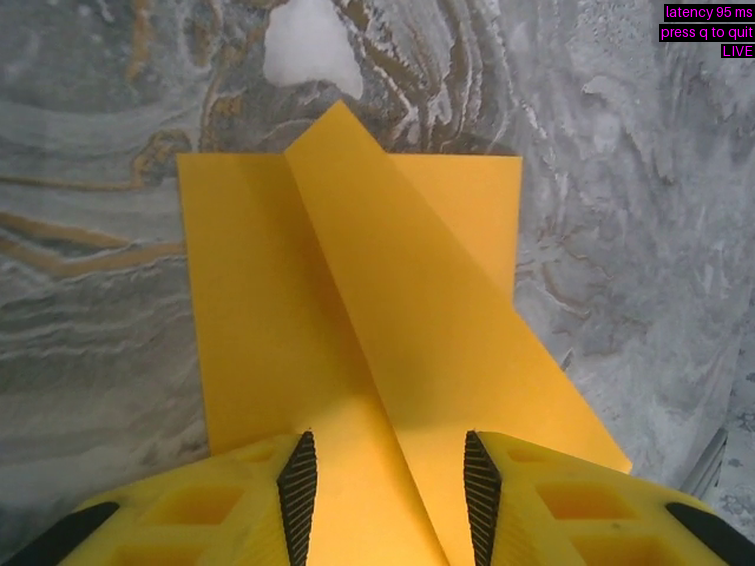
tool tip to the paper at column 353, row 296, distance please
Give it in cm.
That's about 3.4 cm.

